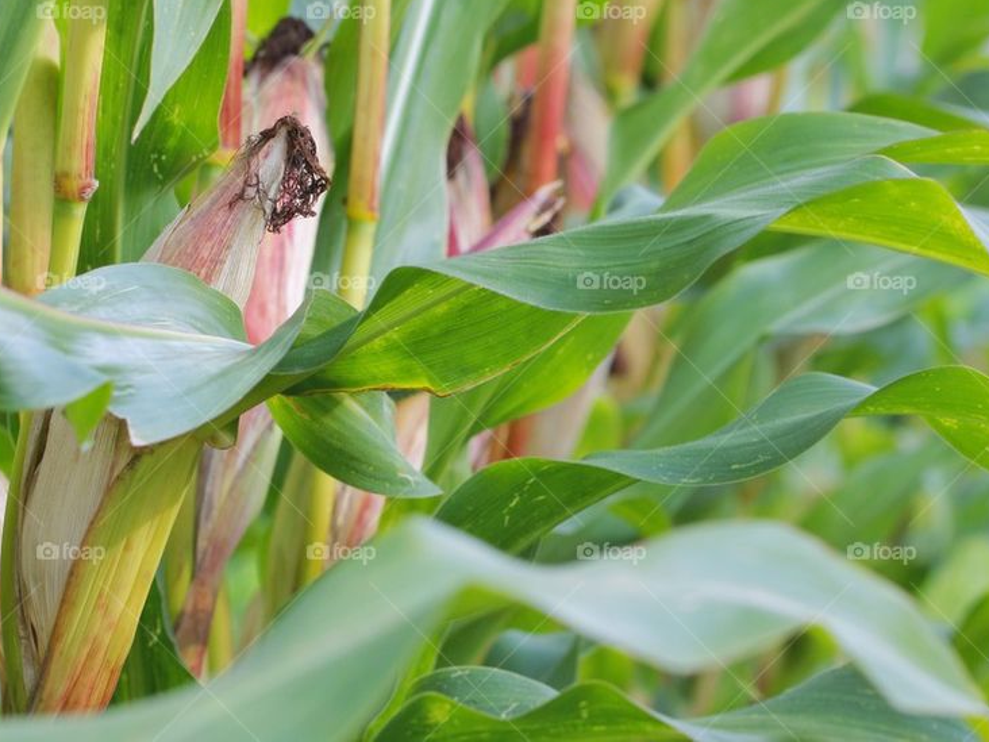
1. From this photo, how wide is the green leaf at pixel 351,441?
Roughly 3.5 cm.
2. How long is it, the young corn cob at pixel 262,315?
Probably 28.6 cm.
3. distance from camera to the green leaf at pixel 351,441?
About 77.0 cm from the camera.
